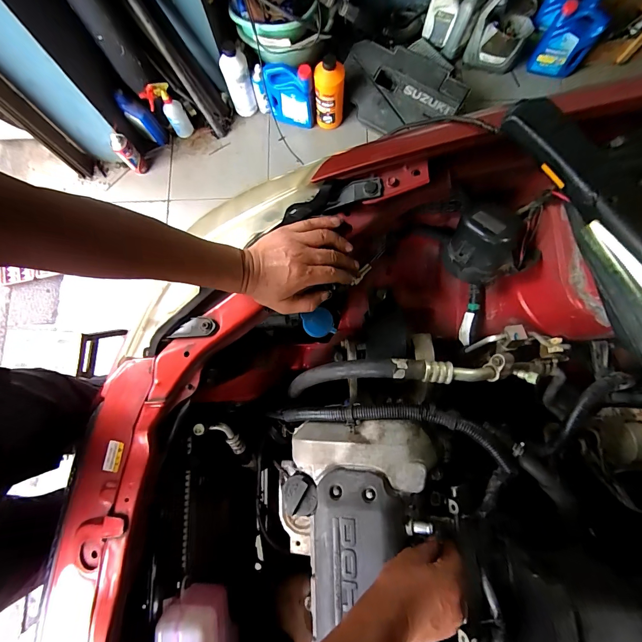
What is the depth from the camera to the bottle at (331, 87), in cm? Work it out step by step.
Edges: (329, 53), (329, 129)
Physical size parallel to the image plane ≈ 26.1 cm
Size in pixels = 129 − 53 = 76 px
Focal length ≈ 340 px
Depth = focal length × physical size ÷ size in pixels = 340 × 26.1 ÷ 76 = 116.8 cm
